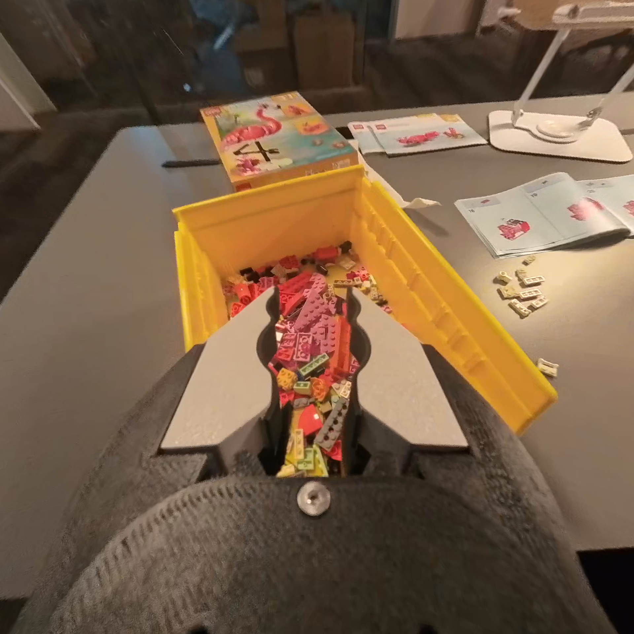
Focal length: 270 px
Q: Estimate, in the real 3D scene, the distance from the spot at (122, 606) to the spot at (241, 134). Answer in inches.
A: 20.4 inches
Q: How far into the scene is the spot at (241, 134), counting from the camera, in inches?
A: 16.7 inches
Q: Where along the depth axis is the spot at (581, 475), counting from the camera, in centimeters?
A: 22.4 centimeters
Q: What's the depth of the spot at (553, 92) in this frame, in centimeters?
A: 202.4 centimeters
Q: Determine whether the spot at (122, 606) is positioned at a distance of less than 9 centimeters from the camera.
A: yes
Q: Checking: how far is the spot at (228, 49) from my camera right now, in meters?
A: 2.670 meters
